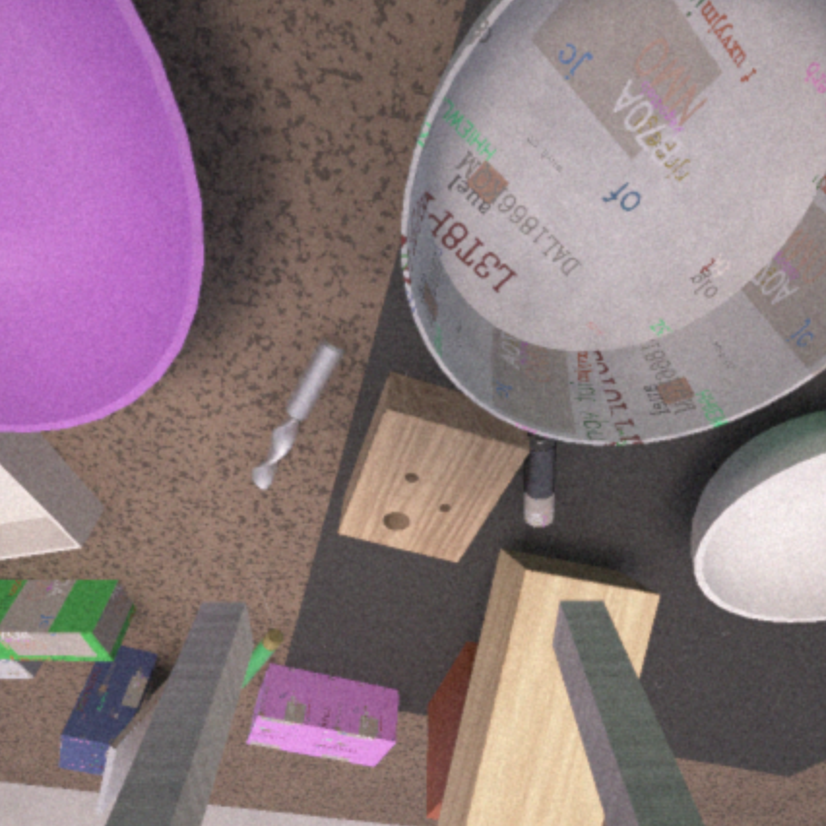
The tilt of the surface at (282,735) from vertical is 90°.
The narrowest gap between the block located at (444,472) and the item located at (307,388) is 2 cm.
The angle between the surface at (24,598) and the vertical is 0°.
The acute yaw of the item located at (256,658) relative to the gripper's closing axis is 60°.
